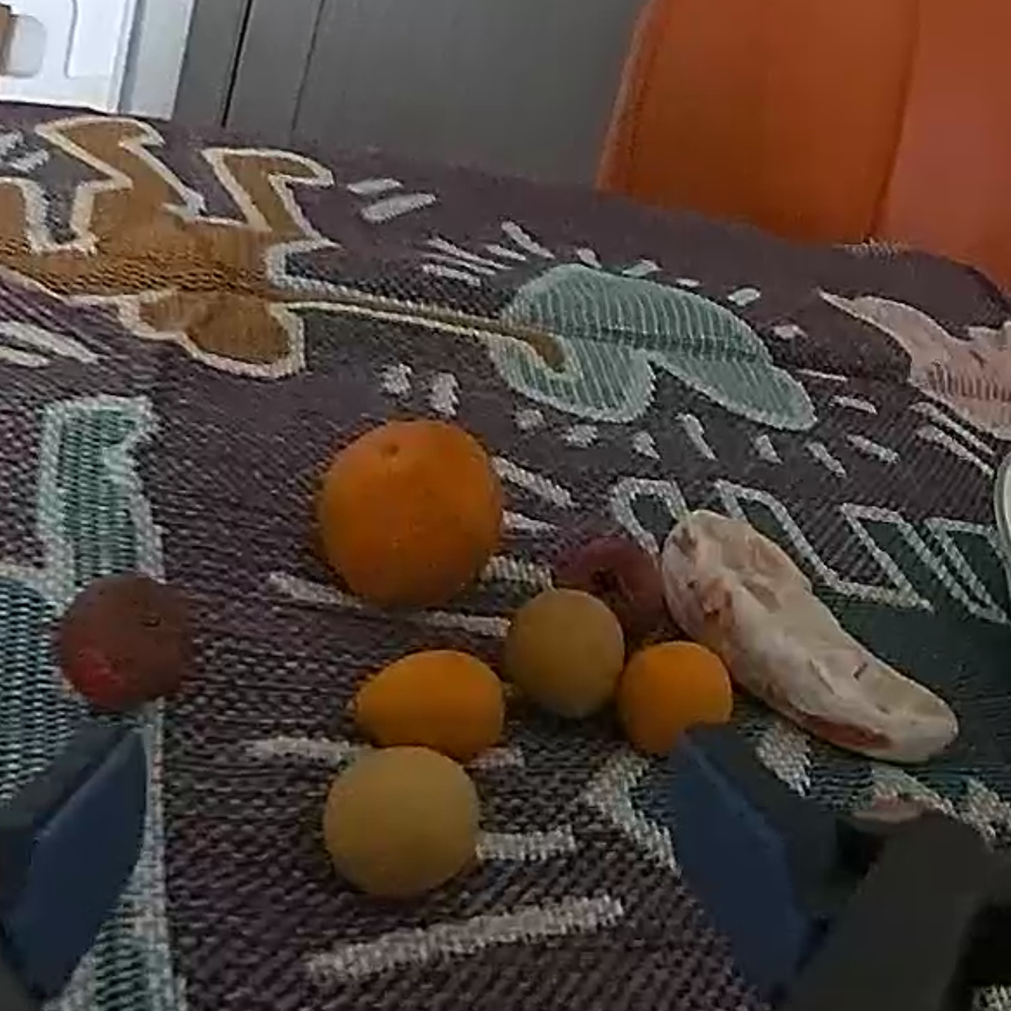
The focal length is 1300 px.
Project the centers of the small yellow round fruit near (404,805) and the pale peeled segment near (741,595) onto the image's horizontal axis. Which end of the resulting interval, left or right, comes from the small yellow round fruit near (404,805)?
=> Left
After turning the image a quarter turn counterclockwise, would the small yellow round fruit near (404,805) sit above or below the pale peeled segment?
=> Below
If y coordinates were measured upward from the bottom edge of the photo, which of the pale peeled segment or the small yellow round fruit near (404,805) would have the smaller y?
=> The small yellow round fruit
